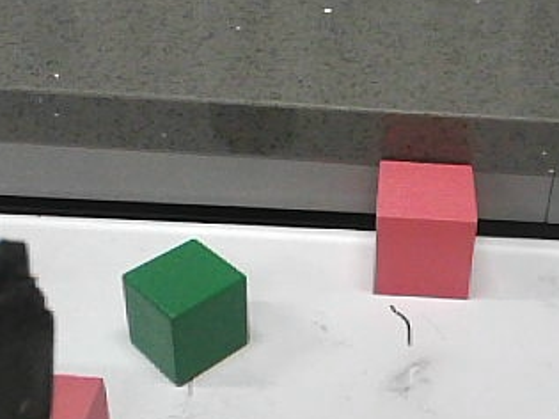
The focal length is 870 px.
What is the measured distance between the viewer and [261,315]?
532mm

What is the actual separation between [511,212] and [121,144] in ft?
0.866

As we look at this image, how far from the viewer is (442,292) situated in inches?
21.06

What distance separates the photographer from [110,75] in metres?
0.579

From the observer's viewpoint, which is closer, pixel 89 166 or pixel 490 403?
pixel 490 403

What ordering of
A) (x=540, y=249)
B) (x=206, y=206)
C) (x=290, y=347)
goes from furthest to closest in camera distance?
(x=206, y=206) > (x=540, y=249) > (x=290, y=347)

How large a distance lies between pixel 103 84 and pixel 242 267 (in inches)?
5.75

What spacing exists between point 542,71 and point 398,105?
0.115 m

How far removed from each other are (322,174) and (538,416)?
20.9 cm

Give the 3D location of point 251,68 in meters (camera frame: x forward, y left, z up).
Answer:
(0.584, 0.019, 0.095)

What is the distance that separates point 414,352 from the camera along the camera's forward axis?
1.653 feet

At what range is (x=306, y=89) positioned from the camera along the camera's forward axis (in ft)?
1.841

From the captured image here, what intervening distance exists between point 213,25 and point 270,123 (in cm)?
12.6

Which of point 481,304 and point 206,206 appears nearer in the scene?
point 481,304

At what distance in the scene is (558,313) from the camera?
0.524 meters

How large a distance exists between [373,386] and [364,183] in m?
0.149

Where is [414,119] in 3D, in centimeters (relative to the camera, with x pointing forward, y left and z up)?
(53.8, -8.4, 5.6)

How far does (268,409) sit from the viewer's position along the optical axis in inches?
18.72

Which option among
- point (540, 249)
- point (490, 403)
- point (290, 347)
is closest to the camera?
point (490, 403)

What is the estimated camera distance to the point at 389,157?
1.832ft

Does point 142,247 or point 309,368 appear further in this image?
point 142,247

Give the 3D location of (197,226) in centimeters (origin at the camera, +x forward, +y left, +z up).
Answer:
(60.4, 5.4, -1.1)

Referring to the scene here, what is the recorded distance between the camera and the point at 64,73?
582mm
